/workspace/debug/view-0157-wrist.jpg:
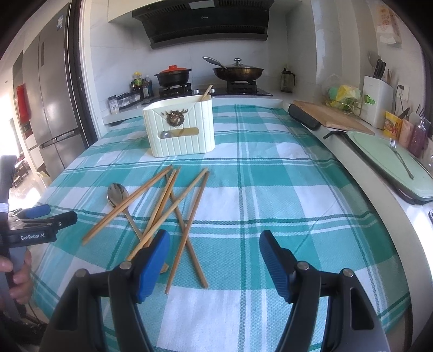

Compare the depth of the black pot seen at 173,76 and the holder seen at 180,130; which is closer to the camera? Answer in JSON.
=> {"result": "holder"}
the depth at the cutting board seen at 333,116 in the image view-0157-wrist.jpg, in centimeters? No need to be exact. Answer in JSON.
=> {"result_cm": 40}
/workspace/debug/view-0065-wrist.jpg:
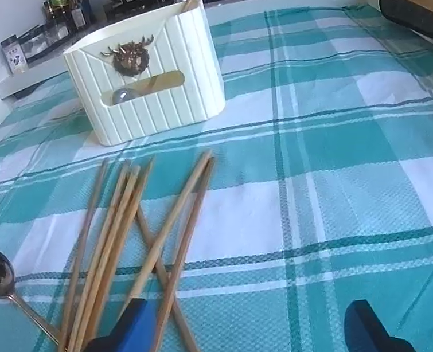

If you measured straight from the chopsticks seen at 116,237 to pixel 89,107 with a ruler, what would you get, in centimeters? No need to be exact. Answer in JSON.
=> {"result_cm": 19}
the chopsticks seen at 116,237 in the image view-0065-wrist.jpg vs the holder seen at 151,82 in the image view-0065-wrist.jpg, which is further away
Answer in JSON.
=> {"result": "holder"}
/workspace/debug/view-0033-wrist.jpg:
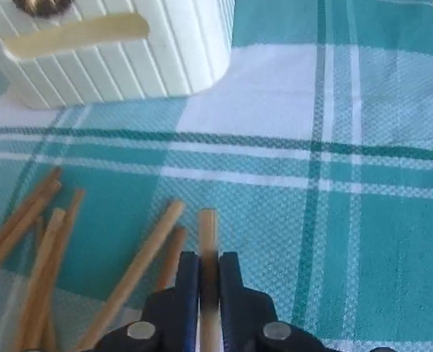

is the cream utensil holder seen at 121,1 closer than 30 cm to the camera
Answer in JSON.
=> {"result": true}
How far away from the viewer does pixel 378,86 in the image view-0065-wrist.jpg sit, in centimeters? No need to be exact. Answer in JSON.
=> {"result_cm": 36}
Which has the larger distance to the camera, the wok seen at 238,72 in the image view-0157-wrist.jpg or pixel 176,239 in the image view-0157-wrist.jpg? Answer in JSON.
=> {"result": "wok seen at 238,72 in the image view-0157-wrist.jpg"}
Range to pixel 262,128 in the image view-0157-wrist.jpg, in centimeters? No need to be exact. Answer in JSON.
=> {"result_cm": 50}
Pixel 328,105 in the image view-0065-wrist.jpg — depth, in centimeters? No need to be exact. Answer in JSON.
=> {"result_cm": 35}
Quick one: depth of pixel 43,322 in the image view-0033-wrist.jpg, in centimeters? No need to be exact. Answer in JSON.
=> {"result_cm": 15}
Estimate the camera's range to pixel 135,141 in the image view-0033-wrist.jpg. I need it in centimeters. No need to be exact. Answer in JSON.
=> {"result_cm": 20}
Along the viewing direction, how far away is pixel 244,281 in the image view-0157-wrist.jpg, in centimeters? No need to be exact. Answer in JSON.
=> {"result_cm": 16}
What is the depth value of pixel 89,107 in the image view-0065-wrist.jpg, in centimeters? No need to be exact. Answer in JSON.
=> {"result_cm": 38}
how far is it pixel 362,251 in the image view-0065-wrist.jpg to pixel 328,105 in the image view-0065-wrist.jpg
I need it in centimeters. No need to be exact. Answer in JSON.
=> {"result_cm": 20}
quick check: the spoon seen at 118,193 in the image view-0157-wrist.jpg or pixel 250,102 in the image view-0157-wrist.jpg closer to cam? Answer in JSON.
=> {"result": "spoon seen at 118,193 in the image view-0157-wrist.jpg"}
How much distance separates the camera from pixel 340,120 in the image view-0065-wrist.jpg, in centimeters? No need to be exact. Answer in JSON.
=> {"result_cm": 32}
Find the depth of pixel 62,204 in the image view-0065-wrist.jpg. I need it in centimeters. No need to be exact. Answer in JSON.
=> {"result_cm": 33}
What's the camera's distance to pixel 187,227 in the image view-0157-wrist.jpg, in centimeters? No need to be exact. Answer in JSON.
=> {"result_cm": 21}
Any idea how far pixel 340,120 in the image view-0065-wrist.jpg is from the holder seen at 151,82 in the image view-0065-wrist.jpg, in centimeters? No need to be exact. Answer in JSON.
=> {"result_cm": 20}
